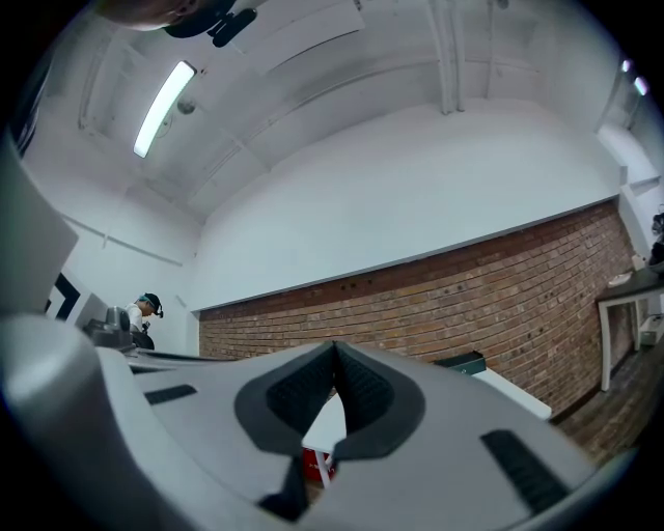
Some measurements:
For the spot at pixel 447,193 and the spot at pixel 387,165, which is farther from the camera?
The spot at pixel 387,165
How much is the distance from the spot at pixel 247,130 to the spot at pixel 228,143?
32.8 centimeters
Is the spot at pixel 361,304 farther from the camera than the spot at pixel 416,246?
Yep
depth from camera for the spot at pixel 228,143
152.0 centimeters
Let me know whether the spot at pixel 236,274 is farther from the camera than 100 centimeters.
Yep
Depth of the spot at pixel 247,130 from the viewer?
144.0 centimeters
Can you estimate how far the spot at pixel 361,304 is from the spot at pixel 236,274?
131.3 centimeters
